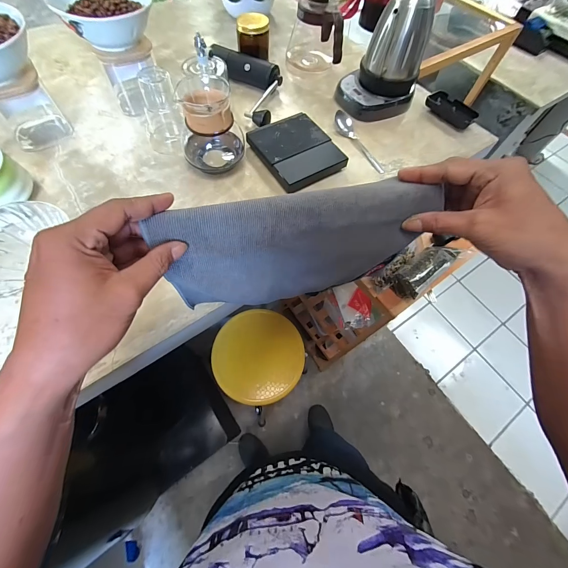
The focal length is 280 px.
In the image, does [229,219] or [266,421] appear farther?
[266,421]

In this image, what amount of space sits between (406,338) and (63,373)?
1.648m

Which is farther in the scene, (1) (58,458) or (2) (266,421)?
(2) (266,421)

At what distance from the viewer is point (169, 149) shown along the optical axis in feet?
1.725

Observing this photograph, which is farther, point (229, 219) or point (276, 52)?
point (276, 52)

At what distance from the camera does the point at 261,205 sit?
9.99 inches

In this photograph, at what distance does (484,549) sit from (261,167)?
162.6 cm

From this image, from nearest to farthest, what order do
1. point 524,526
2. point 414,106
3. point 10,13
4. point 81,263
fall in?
point 81,263, point 10,13, point 414,106, point 524,526

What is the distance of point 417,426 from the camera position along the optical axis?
4.568ft

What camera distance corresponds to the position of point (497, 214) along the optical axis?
23.7 cm

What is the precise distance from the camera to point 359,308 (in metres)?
0.802

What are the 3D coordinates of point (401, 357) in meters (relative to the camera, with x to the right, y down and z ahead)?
(0.603, 0.373, 1.507)

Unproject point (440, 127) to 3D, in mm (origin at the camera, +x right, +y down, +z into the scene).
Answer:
(337, -339, 597)

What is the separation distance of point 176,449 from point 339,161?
89.3cm

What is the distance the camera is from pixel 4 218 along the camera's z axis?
0.977ft

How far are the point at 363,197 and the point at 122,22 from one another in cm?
49.3

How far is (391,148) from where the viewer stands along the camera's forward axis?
0.567 m

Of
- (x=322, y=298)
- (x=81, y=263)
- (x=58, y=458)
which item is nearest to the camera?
(x=81, y=263)

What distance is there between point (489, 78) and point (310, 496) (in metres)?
1.700

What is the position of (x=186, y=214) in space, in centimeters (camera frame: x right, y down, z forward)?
(-8.3, -6.0, 23.8)

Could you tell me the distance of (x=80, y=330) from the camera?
0.178 metres

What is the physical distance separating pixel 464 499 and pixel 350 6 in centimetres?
198.6

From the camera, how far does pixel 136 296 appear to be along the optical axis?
0.203 meters
